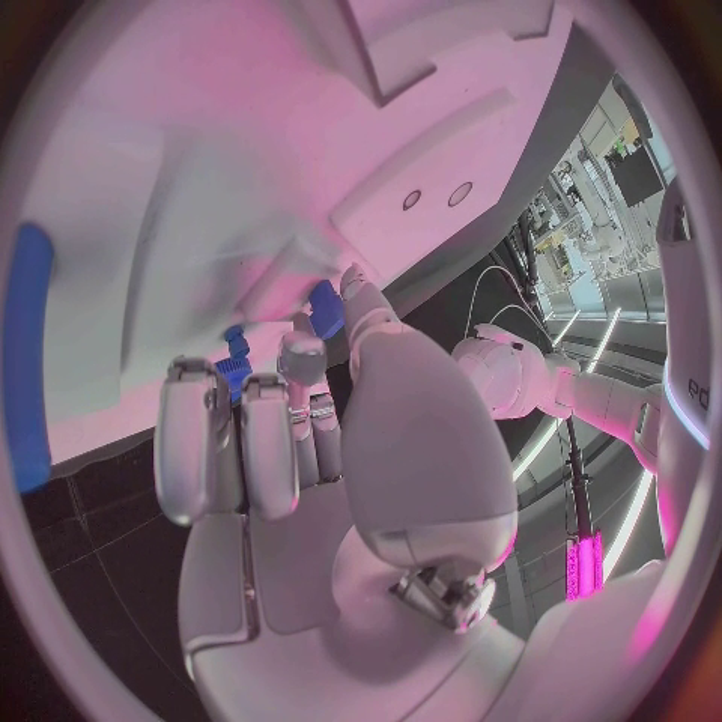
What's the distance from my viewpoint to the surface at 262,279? Looking through the camera, the surface at 262,279 is about 0.098 metres away.
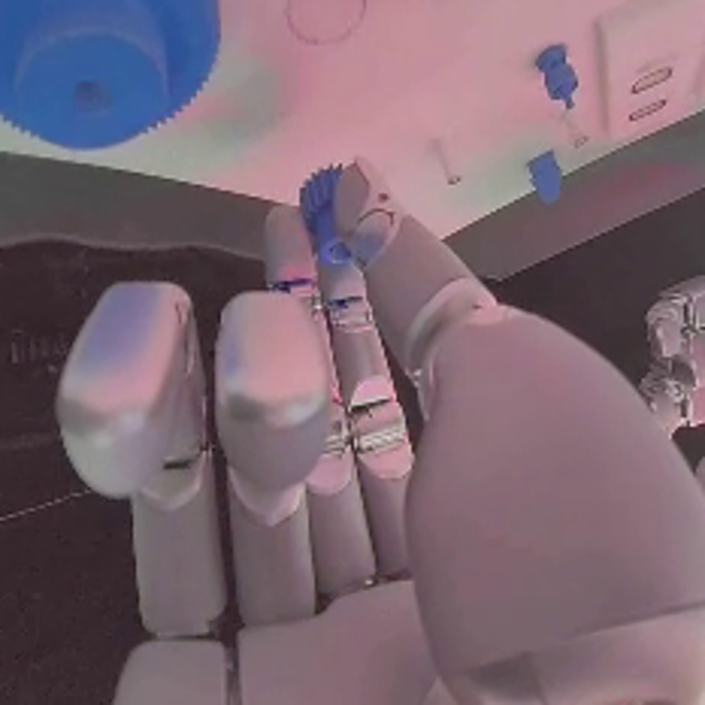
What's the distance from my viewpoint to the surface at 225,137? Looking through the camera, the surface at 225,137 is about 0.145 metres away.
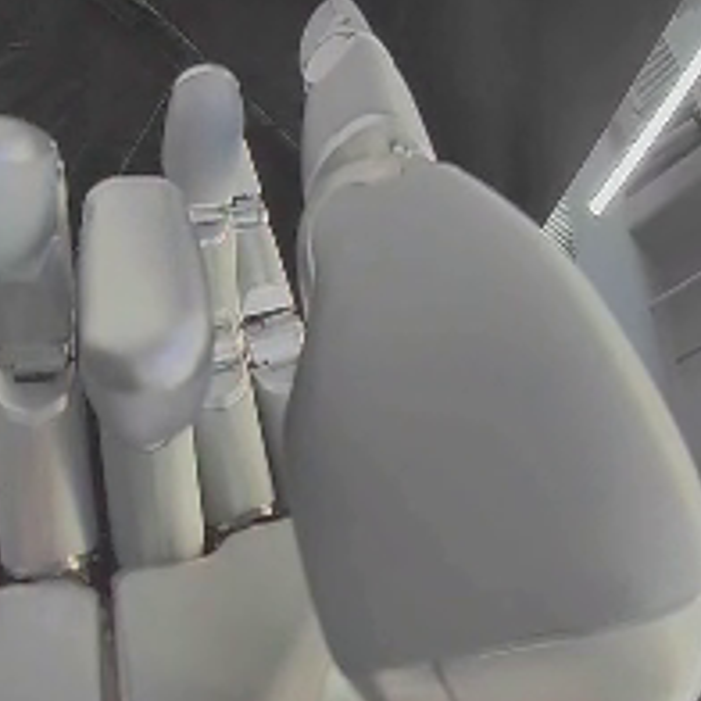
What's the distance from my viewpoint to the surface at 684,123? Looking through the camera, the surface at 684,123 is about 2.437 metres away.
